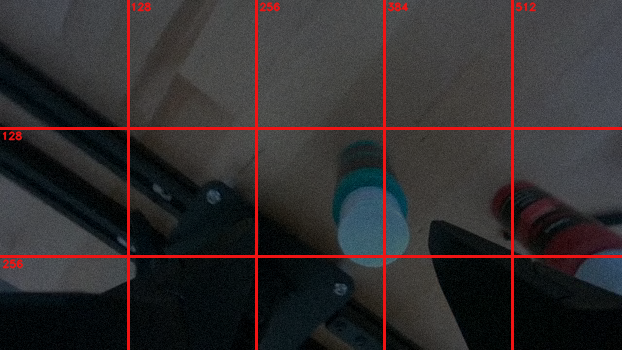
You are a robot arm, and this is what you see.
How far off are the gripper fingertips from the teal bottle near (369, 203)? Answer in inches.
0.7 inches

